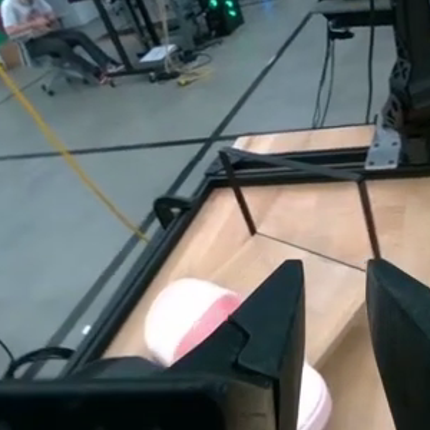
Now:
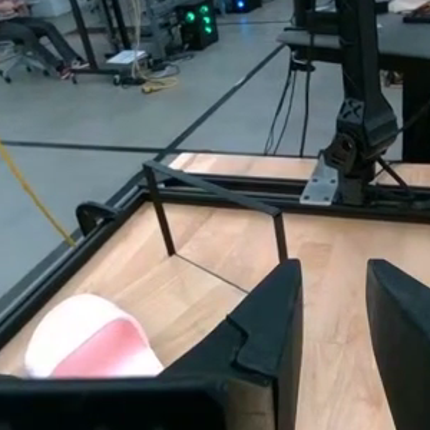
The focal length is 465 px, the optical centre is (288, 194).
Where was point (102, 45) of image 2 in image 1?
[133, 45]
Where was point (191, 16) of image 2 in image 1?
[213, 2]
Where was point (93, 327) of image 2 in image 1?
[204, 306]
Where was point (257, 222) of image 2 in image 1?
[326, 194]
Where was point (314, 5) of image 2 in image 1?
out of view
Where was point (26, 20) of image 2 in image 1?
[59, 33]
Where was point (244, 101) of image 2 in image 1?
[278, 78]
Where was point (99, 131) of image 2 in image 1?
[144, 129]
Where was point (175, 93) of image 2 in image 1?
[210, 82]
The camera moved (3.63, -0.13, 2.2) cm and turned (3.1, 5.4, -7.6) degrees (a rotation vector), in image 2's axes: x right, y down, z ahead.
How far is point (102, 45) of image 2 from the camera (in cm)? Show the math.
In image 1: (133, 45)
Lens distortion: small
Corrected for the turn = (133, 45) rotated by (-3.1, -5.4, 7.6) degrees = (106, 45)
Shift in x = 106 - 102 = 4 px, too small to triangulate
Depth by eye ≈ 496.2 cm
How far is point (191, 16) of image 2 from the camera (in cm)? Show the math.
In image 1: (213, 2)
Lens distortion: small
Corrected for the turn = (213, 2) rotated by (-3.1, -5.4, 7.6) degrees = (194, 17)
Shift in x = 194 - 191 = 3 px, too small to triangulate
Depth by eye ≈ 507.1 cm
